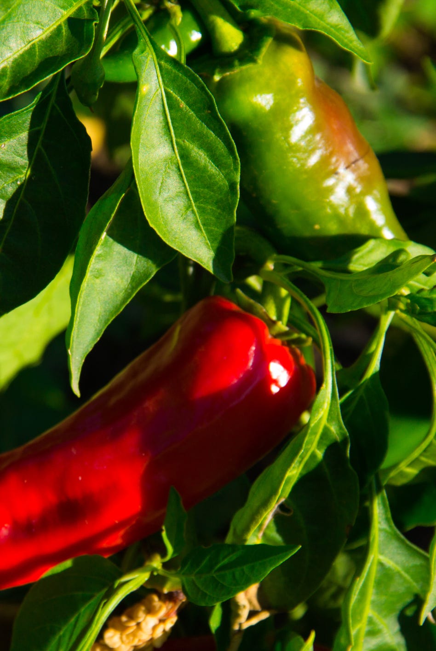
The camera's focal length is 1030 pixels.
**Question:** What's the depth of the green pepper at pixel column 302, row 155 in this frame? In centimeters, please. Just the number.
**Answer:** 38.9

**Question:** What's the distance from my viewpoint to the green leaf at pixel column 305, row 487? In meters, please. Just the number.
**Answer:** 0.369

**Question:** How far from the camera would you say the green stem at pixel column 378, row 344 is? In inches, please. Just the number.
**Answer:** 15.1

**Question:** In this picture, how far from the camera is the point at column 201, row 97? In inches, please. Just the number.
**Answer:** 13.5

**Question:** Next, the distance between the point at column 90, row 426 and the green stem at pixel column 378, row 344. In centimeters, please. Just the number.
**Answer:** 11.5

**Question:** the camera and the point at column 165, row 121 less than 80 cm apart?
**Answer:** yes

